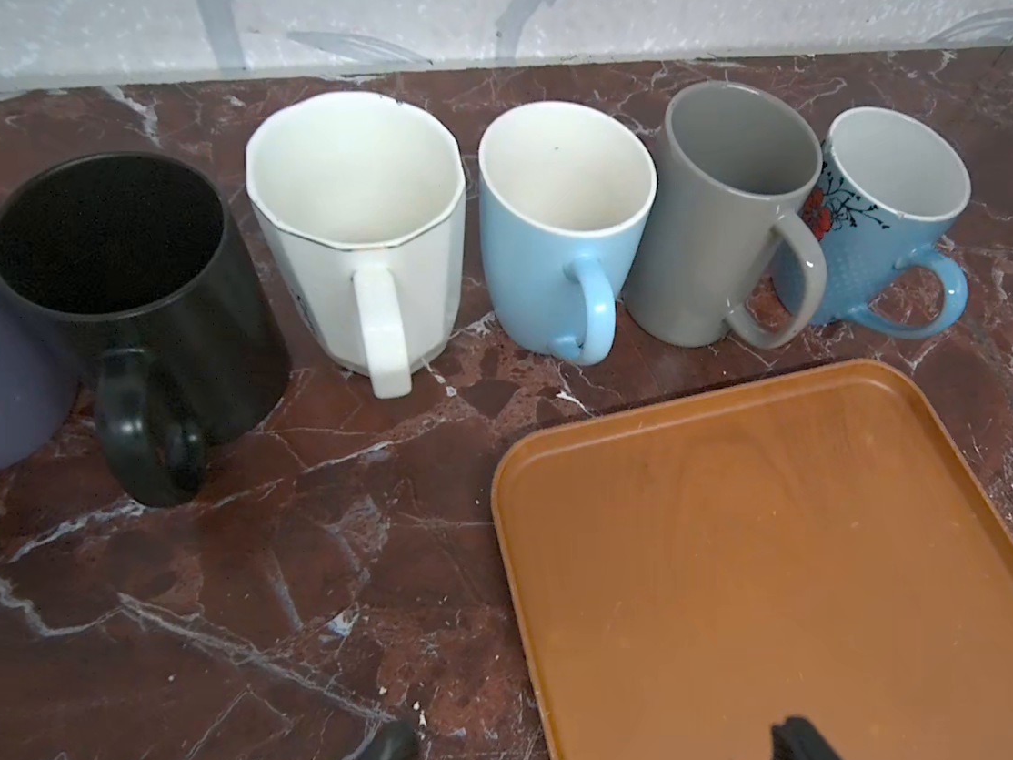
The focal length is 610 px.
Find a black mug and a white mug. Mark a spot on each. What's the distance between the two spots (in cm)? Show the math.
Black mug: at (113, 246), depth ≈ 27.1 cm
White mug: at (356, 182), depth ≈ 29.0 cm
Offset in the image plane ≈ 10.6 cm
Depth offset = 29.0 − 27.1 = 1.9 cm
Distance = √(offset in the image plane² + depth offset²) = √(10.6² + 1.9²) = 10.8 cm
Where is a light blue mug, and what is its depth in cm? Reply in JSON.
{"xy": [895, 159], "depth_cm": 36.4}
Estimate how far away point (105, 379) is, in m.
0.222
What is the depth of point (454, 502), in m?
0.304
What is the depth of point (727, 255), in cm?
31.2
